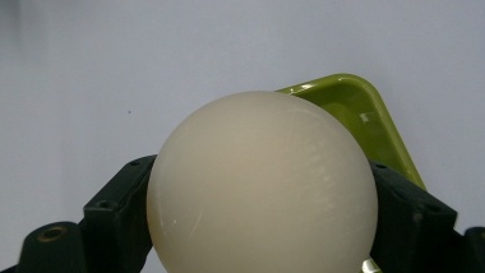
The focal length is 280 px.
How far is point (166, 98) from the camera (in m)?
0.207
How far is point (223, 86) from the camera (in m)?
0.206
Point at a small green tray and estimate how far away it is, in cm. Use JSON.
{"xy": [343, 93], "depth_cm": 16.7}
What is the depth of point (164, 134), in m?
0.199
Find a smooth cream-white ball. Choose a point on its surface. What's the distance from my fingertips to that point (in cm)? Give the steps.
Where the fingertips would meet: pixel (247, 167), depth: about 11.2 cm
Smooth cream-white ball: pixel (262, 207), depth: about 7.0 cm
Ahead = object depth - fingertip depth = 7.0 - 11.2 = -4.2 cm
Right of the fingertips: about 0.0 cm
Down from the fingertips: about 0.8 cm
Straight-line distance = sqrt(ahead^2 + right^2 + down^2) = sqrt((-4.2)^2 + 0.0^2 + 0.8^2) = 4.3 cm
